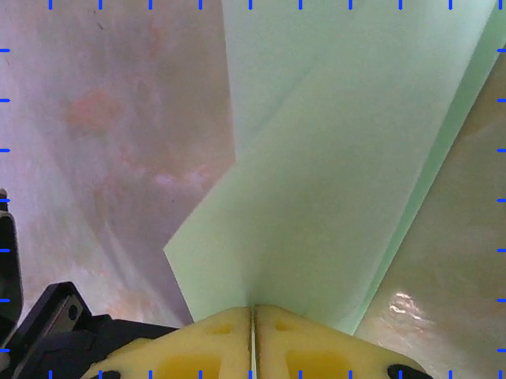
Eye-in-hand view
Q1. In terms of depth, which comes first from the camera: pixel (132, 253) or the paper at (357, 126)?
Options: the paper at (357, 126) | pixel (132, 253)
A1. the paper at (357, 126)

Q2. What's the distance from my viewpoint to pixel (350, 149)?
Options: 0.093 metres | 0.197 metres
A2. 0.093 metres

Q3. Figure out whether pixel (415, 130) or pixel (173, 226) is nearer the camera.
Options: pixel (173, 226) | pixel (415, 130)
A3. pixel (415, 130)

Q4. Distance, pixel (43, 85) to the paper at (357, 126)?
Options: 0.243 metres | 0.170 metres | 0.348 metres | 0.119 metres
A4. 0.243 metres

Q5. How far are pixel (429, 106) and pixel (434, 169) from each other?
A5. 0.013 metres.

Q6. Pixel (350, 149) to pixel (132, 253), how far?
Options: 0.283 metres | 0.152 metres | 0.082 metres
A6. 0.152 metres

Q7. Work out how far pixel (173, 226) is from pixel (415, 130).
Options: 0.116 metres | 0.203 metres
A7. 0.116 metres

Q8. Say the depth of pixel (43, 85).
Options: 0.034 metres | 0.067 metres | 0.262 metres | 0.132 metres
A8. 0.262 metres

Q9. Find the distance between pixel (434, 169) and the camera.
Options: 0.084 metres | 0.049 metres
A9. 0.084 metres

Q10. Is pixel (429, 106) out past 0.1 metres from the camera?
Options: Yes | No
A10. No

